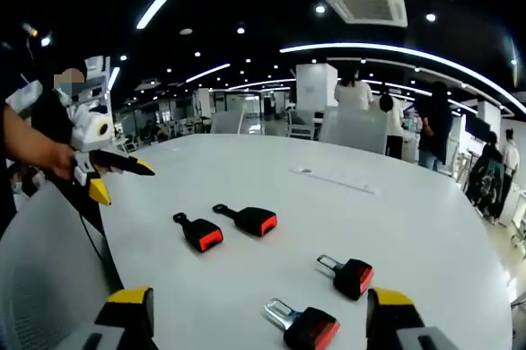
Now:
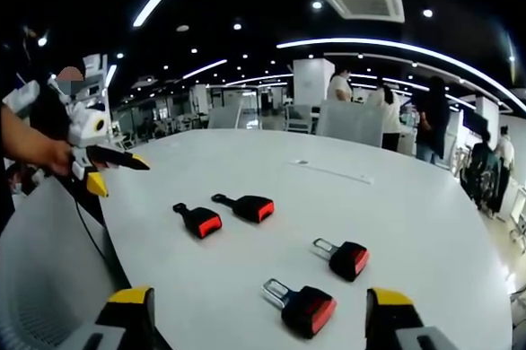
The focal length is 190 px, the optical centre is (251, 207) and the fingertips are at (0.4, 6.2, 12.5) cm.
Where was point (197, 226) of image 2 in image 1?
[198, 240]
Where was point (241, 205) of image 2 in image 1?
[244, 217]
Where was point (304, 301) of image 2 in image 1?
[308, 322]
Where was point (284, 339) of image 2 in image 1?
out of view
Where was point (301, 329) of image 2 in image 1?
out of view
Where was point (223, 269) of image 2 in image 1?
[224, 286]
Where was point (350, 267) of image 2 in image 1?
[355, 287]
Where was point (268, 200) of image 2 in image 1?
[271, 213]
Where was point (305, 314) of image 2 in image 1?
[308, 336]
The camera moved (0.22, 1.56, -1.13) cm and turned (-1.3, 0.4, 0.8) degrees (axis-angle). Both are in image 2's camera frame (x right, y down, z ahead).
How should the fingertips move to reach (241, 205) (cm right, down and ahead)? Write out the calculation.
Same point in image 1: (244, 217)
Lens distortion: small
Corrected for the turn = (244, 217) rotated by (1.3, -0.4, -0.8) degrees = (243, 213)
Shift in y = 213 - 205 = 8 px, too small to triangulate
Estimated depth ≈ 36.4 cm
Right of the camera ≈ -1.8 cm
Down from the camera ≈ -0.5 cm
From the fingertips = (right, down, depth) - fingertips = (-1.8, -0.5, 36.4) - (0.4, 6.2, 12.5) = (-2.2, -6.7, 23.9) cm
Would closing now pinch that exact spot? no
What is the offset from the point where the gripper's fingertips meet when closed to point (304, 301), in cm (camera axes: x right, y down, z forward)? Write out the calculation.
Same point in image 1: (308, 322)
Lens distortion: too large to triangulate
Estimated depth ≈ 17.9 cm
Right of the camera ≈ 5.7 cm
Down from the camera ≈ 9.9 cm
From the fingertips = (right, down, depth) - fingertips = (5.7, 9.9, 17.9) - (0.4, 6.2, 12.5) = (5.3, 3.7, 5.4) cm
Would closing now pinch that exact spot? no
